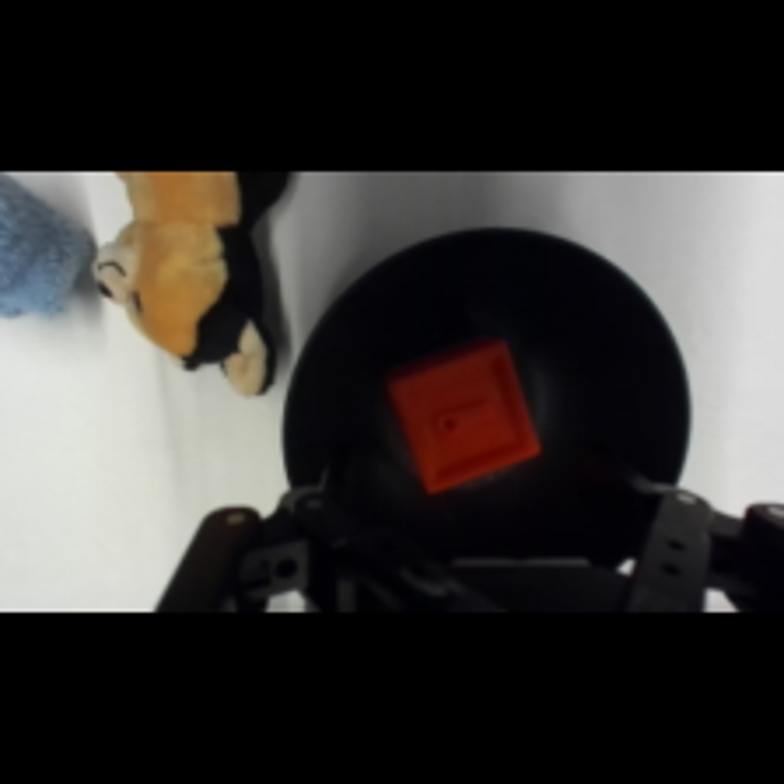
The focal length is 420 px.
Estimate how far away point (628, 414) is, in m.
0.21
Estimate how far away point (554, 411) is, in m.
0.24
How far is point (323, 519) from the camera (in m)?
0.10
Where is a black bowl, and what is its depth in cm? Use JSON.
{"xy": [600, 369], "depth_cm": 21.1}
